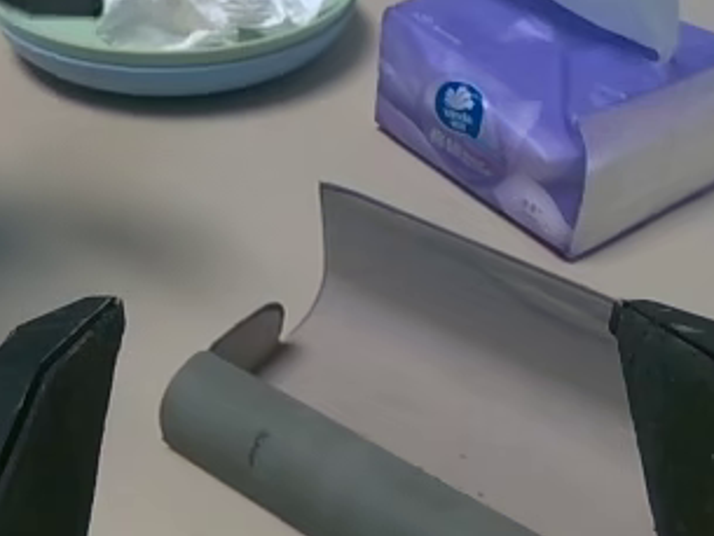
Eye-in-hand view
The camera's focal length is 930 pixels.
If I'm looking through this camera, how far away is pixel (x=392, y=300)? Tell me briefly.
In camera coordinates, pixel (x=392, y=300) has a depth of 29.9 cm.
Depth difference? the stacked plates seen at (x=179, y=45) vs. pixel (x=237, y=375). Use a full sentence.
Compared with pixel (x=237, y=375), the stacked plates seen at (x=179, y=45) are farther from the lens by 15.3 cm.
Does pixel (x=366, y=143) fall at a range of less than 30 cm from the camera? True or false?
false
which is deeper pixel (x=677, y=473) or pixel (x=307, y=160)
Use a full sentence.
Of pixel (x=677, y=473) and pixel (x=307, y=160), the one farther from the camera is pixel (x=307, y=160).
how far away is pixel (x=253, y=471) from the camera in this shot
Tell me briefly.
Pixel (x=253, y=471) has a depth from the camera of 25.0 cm.
